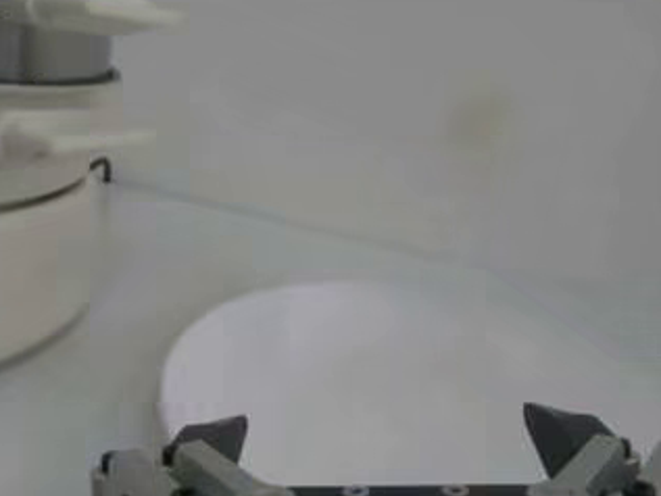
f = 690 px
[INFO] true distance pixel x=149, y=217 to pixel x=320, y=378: 12 in
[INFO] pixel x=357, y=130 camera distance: 27 in
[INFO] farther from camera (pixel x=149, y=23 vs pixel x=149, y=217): Pixel x=149, y=217
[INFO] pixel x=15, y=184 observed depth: 13 in
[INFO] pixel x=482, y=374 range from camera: 18 in
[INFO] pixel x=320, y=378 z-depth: 16 in
